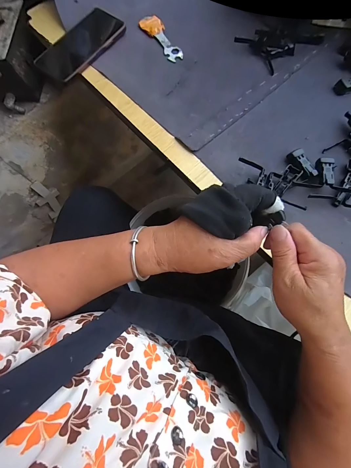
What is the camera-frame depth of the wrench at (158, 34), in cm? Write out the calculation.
Opposite edges: (144, 17), (182, 59)
True size across the line of sight ≈ 10.2 cm
Size in pixels = √((182 - 144)² + (59 - 17)²) = 57 px
Focal length ≈ 240 px
Distance = focal length · true size / size in pixels = 240 · 10.2 / 57 = 42.9 cm
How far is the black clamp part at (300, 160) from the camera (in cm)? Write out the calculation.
Opposite edges: (296, 149), (314, 176)
True size across the line of sight ≈ 4.6 cm
Size in pixels = √((314 - 296)² + (176 - 149)²) = 32 px
Distance = focal length · true size / size in pixels = 240 · 4.6 / 32 = 34.5 cm
